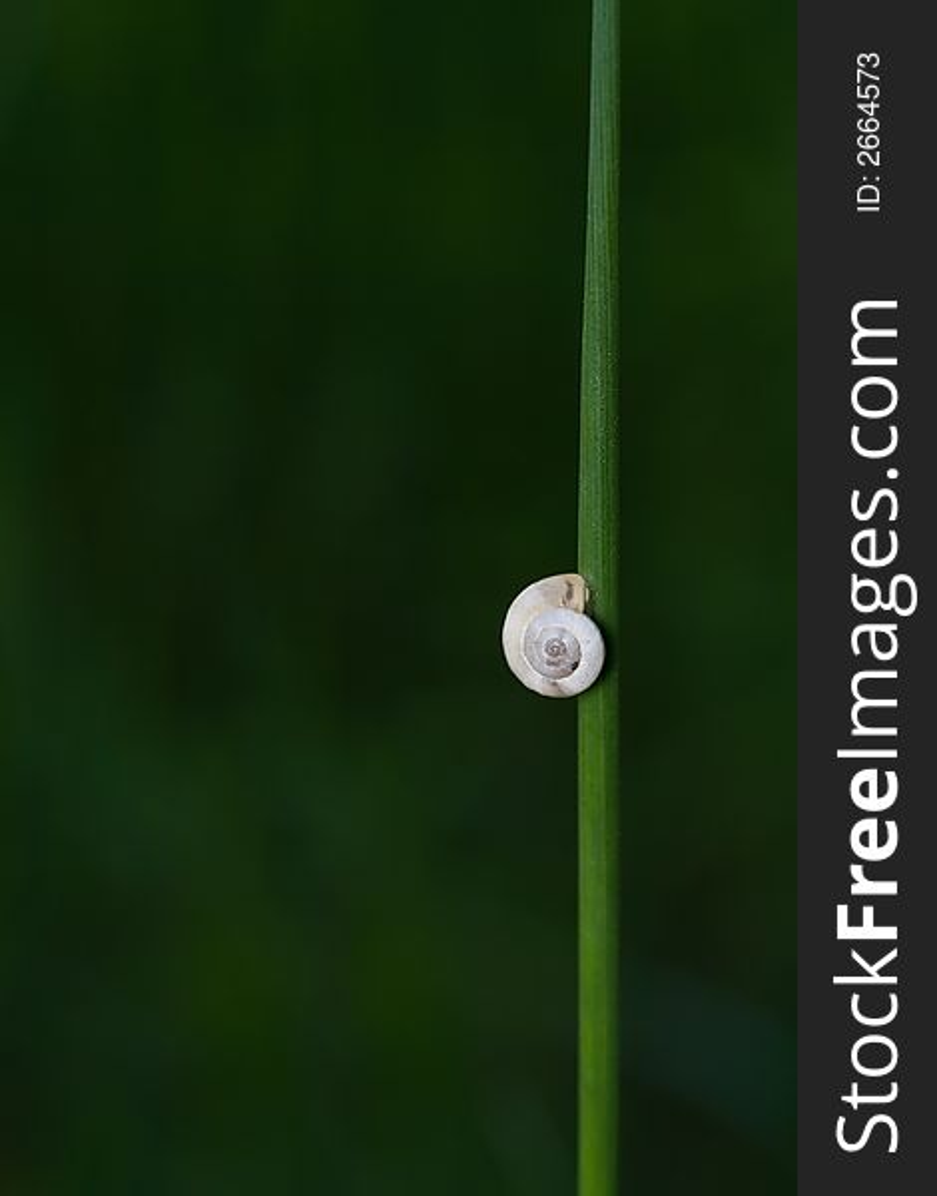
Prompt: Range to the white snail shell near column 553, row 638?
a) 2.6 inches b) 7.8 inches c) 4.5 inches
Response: b) 7.8 inches

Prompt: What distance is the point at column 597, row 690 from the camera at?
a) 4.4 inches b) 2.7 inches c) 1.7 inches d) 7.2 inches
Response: d) 7.2 inches

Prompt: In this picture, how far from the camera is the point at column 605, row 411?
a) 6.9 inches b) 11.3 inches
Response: a) 6.9 inches

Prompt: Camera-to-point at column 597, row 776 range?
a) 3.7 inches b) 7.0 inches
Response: b) 7.0 inches

